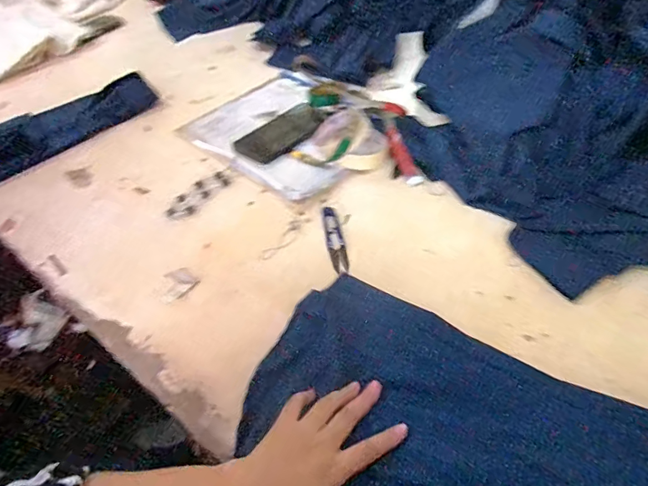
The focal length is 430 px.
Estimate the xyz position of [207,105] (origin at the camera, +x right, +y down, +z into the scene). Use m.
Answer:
(-0.215, -0.255, 0.802)

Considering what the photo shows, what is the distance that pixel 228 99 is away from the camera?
81.2cm

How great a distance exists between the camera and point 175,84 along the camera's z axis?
882mm

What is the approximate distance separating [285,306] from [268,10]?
0.80m

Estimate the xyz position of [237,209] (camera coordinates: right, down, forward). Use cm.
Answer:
(-12.0, -4.6, 60.1)

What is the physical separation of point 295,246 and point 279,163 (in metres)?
0.15

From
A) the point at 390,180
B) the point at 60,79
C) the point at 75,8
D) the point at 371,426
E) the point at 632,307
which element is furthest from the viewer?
the point at 75,8

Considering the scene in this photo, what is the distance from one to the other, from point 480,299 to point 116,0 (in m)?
1.24

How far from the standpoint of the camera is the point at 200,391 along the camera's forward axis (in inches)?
17.19

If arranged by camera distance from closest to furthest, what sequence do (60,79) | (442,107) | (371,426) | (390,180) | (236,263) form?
1. (371,426)
2. (236,263)
3. (390,180)
4. (442,107)
5. (60,79)

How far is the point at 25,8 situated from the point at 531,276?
153.4cm

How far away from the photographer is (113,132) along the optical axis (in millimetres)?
795

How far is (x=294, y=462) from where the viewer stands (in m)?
0.35

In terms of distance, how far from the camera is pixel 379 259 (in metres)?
0.51

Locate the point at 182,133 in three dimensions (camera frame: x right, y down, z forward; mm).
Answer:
(-241, -188, 745)

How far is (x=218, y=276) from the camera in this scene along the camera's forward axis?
530 mm

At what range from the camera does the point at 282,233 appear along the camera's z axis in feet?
1.85

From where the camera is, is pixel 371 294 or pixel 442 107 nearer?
pixel 371 294

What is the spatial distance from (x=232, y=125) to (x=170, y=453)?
497mm

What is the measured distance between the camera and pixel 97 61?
1007 mm

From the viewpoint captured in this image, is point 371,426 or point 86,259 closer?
point 371,426

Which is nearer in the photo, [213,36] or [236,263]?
[236,263]

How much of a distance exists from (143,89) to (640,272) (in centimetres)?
83.7
